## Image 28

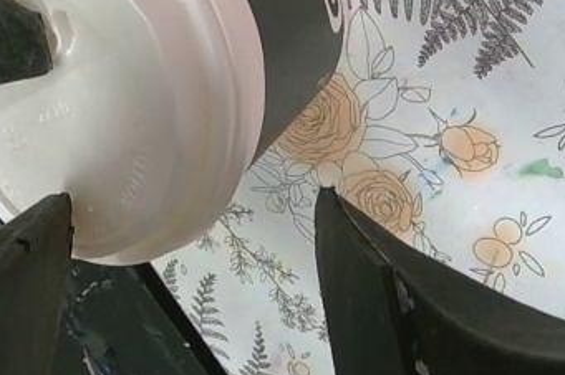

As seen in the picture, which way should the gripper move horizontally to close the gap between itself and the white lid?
Left.

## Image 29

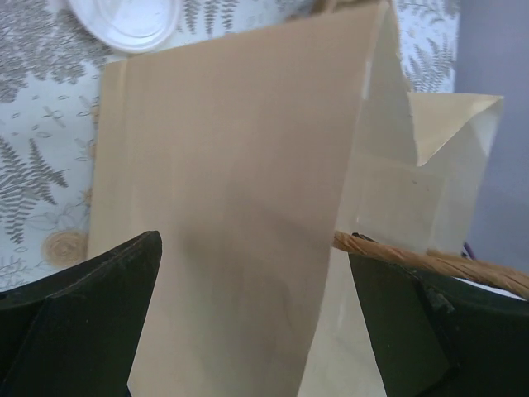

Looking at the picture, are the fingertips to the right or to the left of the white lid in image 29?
Right.

